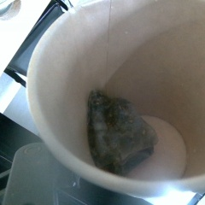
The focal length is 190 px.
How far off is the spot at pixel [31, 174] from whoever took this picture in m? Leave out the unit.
0.061
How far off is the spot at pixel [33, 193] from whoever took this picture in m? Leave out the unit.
0.055
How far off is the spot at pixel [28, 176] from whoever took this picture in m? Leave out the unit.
0.061
